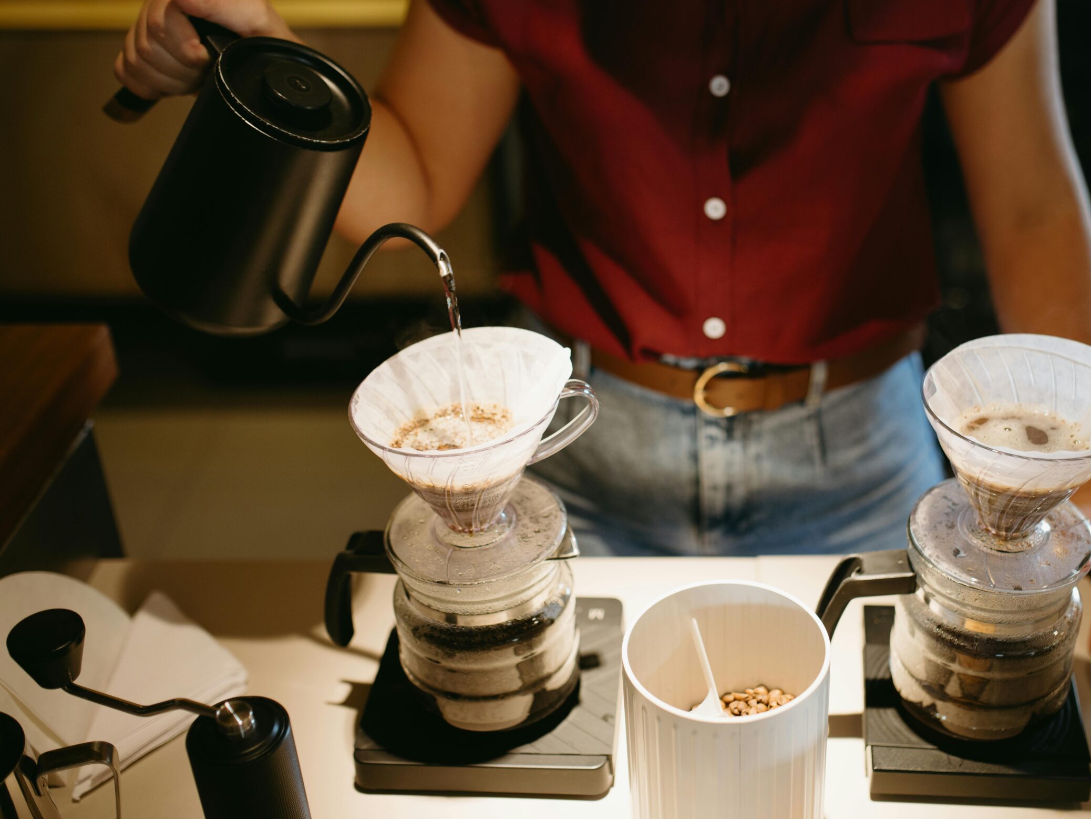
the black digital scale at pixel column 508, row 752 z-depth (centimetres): 83
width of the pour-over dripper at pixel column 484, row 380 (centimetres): 12
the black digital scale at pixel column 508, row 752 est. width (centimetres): 11
